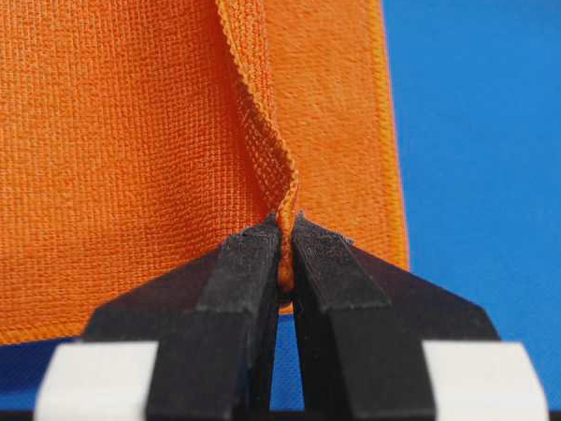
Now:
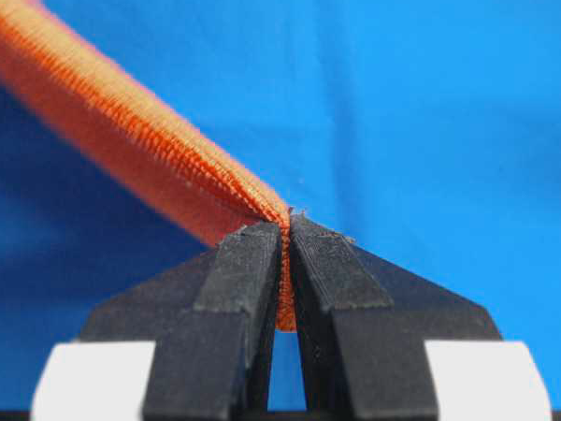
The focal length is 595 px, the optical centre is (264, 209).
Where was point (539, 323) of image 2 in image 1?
[509, 154]
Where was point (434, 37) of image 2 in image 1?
out of view
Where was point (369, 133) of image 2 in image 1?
out of view
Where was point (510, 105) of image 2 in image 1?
out of view
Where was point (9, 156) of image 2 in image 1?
out of view
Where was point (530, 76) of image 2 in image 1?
out of view
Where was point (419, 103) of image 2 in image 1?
out of view
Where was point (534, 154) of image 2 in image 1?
out of view
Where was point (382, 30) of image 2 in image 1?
out of view
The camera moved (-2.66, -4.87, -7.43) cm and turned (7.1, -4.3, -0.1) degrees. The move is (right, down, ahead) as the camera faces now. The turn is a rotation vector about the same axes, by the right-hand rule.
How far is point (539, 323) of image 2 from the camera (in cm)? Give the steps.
In image 1: (509, 154)
Lens distortion: small
With the camera's turn undone = (509, 154) rotated by (-7.1, 4.3, 0.1) degrees = (562, 228)
Parallax in y = 228 - 323 = -95 px
Pixels from centre = 228 - 209 = 19 px
Depth = (focal length * move down - pixels from centre * move ahead) / parallax = (595 * (-4.87) - 19 * (-7.43)) / (-95) = (-2897.65 - (-141.17)) / (-95) = -2756.48 / (-95) = 29.0 cm
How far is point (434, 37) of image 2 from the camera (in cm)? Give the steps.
In image 1: out of view, so can't triangulate
Estimated depth: about 33.6 cm
